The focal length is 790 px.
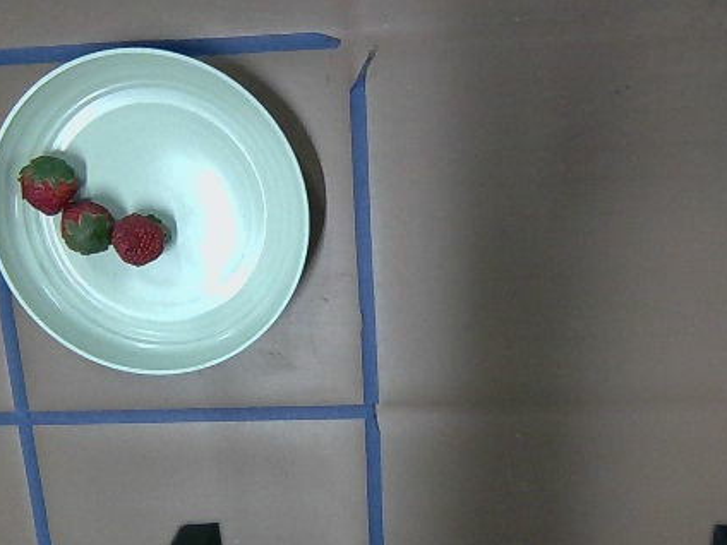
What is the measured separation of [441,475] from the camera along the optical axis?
534 mm

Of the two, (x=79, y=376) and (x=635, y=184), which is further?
(x=79, y=376)

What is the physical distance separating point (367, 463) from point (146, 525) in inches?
6.45

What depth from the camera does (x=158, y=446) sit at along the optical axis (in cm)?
54.5

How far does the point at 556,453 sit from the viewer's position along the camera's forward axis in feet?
1.721

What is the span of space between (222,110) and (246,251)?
8.8cm

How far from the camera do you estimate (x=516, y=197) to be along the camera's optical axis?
491mm

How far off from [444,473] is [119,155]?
296mm

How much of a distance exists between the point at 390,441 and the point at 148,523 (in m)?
0.182

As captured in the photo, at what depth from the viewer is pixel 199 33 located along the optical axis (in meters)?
0.485

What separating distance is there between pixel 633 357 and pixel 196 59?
331 mm

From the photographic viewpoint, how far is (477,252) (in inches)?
19.68

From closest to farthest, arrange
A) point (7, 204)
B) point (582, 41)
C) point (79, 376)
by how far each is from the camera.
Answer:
point (582, 41)
point (7, 204)
point (79, 376)

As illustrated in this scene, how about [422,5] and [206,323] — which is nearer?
[422,5]

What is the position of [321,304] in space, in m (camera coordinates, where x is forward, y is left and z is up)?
(0.515, 0.027, -0.021)

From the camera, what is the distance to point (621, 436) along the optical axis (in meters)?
0.519

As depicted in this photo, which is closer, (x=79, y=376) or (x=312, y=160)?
(x=312, y=160)

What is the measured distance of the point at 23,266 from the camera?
1.668ft

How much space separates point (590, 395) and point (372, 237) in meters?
0.176

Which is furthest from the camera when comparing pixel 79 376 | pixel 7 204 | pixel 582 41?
pixel 79 376

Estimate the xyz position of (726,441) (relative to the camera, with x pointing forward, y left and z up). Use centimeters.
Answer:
(51.4, -23.8, -11.1)

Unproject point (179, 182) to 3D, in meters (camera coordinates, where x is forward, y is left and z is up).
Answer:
(0.502, 0.115, 0.056)

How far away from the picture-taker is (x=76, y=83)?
1.578ft
